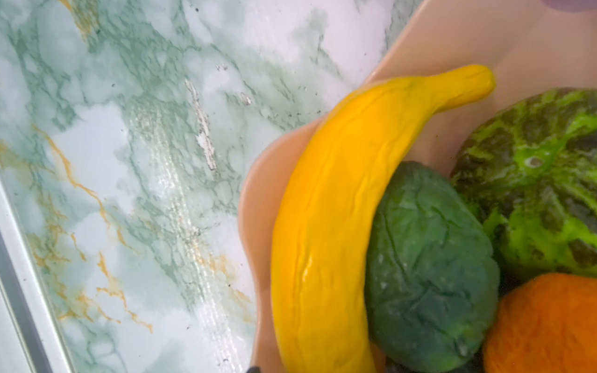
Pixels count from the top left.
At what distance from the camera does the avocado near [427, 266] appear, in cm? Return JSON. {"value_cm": 9.7}
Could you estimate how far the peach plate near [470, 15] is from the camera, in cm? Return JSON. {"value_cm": 11.0}
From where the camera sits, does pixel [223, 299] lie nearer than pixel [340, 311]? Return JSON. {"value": false}
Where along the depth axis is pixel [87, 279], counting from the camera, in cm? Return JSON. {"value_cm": 16.6}
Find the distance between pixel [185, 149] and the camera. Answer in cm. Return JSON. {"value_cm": 16.8}
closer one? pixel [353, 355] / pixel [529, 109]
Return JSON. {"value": "pixel [353, 355]"}
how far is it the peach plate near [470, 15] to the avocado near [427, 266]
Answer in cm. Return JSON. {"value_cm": 8.3}
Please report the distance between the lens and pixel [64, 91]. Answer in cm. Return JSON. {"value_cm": 16.7}
